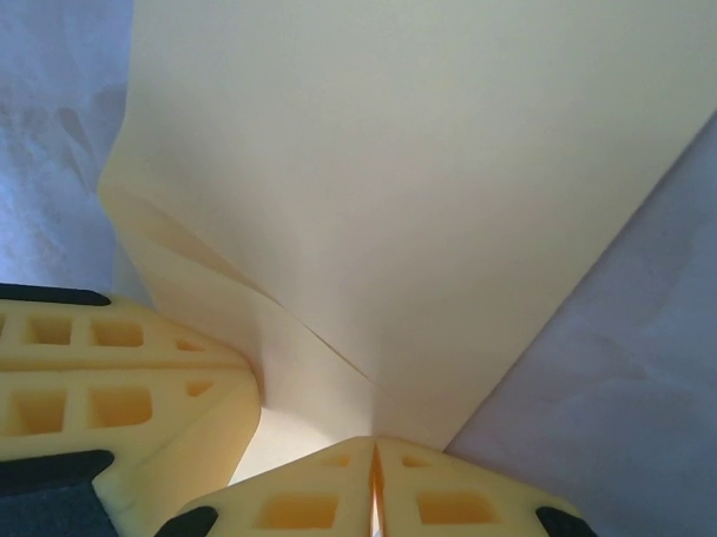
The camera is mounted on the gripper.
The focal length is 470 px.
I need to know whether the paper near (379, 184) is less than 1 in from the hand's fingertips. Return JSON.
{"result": false}
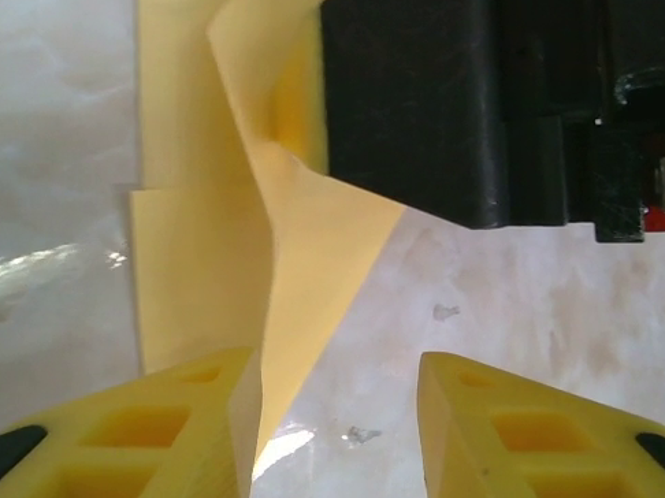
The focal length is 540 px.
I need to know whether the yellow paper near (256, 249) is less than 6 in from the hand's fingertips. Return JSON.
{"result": true}
